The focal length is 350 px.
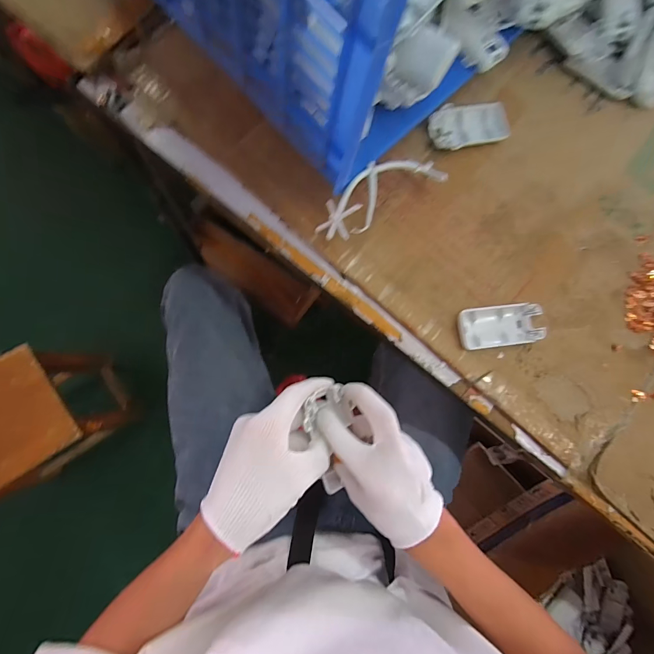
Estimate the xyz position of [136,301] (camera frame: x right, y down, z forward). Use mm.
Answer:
(-532, -71, 986)

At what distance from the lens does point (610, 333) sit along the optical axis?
418 mm

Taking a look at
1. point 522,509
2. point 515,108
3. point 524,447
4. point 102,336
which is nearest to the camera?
point 524,447

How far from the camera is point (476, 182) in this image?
1.412 ft

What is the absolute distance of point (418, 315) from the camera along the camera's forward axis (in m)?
0.406

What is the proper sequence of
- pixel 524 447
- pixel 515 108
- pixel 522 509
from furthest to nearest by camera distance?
pixel 522 509 → pixel 515 108 → pixel 524 447

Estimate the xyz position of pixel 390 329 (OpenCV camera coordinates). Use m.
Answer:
(0.073, 0.002, 0.406)

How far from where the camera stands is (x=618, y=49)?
0.436 metres

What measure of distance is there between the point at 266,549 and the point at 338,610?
0.129 metres

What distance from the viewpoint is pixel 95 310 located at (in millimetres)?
929

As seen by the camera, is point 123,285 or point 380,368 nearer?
point 380,368

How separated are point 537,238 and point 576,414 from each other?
0.693 ft

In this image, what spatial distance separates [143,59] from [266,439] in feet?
1.427

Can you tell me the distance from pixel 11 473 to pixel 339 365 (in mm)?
800

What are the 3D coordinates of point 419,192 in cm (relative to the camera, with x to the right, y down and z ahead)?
(11.0, -16.1, 42.3)

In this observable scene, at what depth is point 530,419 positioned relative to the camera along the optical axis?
398mm

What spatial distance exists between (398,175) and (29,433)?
0.766m

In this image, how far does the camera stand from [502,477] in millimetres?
778

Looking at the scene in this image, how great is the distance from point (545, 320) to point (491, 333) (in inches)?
2.79

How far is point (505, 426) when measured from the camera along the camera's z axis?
40.7cm

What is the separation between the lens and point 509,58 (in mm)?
459

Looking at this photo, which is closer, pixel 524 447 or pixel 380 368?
pixel 524 447

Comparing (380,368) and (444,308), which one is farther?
(380,368)
